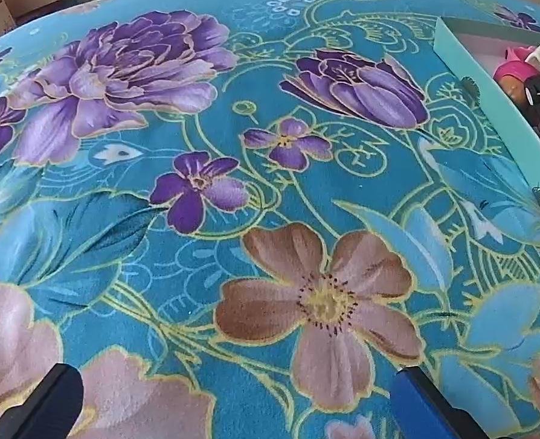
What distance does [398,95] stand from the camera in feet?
0.71

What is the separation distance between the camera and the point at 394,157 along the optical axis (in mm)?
180

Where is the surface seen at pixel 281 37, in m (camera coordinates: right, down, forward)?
(0.012, -0.141, 0.263)

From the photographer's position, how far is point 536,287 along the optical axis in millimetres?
130

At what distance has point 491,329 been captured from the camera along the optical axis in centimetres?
12.1

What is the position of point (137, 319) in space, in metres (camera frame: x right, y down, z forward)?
(-0.050, 0.038, 0.130)

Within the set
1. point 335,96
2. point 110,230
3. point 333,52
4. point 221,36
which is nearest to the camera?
point 110,230

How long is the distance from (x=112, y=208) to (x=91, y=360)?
75mm

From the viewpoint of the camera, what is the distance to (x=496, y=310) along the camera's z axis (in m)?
0.13

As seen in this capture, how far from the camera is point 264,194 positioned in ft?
0.55

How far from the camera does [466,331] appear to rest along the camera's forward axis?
0.12m

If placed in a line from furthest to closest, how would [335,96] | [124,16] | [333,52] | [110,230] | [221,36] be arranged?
1. [124,16]
2. [221,36]
3. [333,52]
4. [335,96]
5. [110,230]

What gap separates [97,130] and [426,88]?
21.3 cm

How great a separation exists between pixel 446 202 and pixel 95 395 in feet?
0.56

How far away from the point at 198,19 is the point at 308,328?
0.939 ft

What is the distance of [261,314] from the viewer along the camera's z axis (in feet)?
0.43

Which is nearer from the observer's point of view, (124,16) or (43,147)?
(43,147)

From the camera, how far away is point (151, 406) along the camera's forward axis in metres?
0.11

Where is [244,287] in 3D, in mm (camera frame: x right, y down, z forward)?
(-9, 26, 138)

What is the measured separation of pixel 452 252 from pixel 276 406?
95 millimetres

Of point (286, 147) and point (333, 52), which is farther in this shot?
point (333, 52)

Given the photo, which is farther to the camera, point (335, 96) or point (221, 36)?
point (221, 36)

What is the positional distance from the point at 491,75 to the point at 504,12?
6.81 inches
